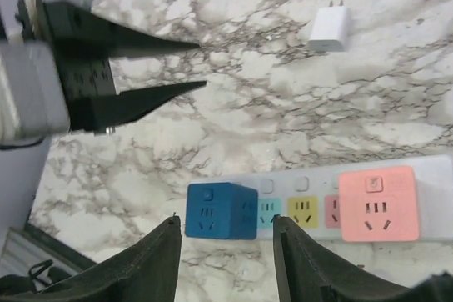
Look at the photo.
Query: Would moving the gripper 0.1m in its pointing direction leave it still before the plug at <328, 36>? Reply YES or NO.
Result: YES
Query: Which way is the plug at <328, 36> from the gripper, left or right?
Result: right
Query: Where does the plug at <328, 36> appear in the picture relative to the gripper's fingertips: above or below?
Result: above
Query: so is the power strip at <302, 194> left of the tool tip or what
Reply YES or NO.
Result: NO
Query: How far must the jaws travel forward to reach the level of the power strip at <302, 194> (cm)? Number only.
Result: 14.0
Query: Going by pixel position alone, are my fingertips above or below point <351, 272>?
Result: above
